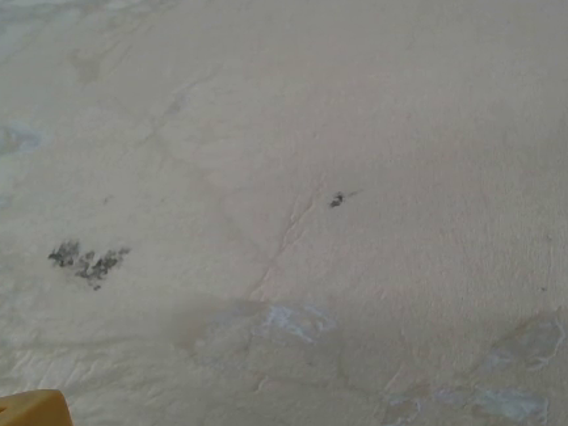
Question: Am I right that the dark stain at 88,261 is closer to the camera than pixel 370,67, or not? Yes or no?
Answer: yes

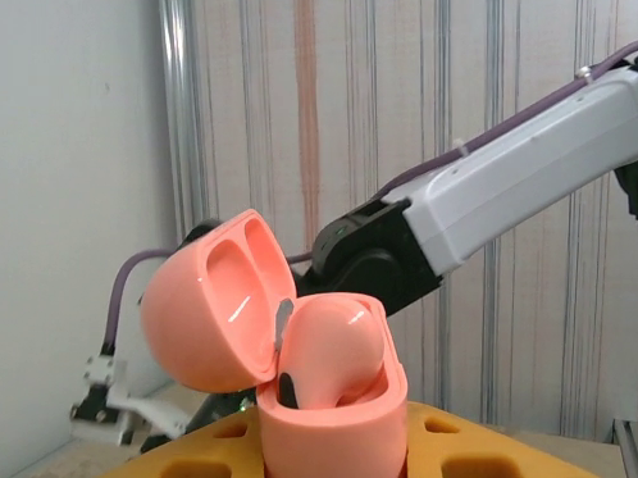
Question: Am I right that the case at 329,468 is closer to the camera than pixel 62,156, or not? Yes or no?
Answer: yes

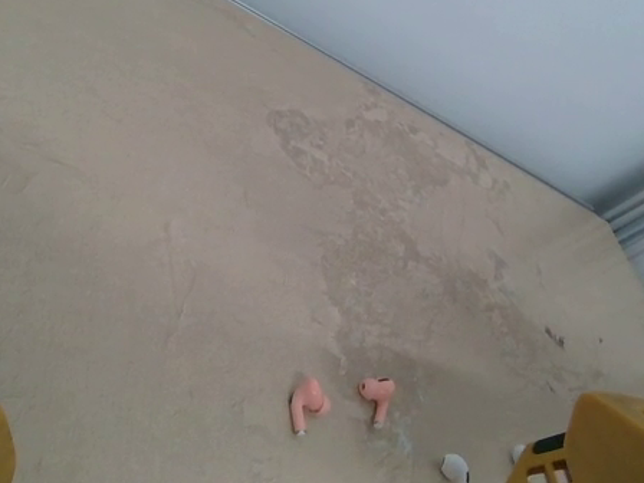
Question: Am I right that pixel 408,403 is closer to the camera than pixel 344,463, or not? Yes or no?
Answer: no

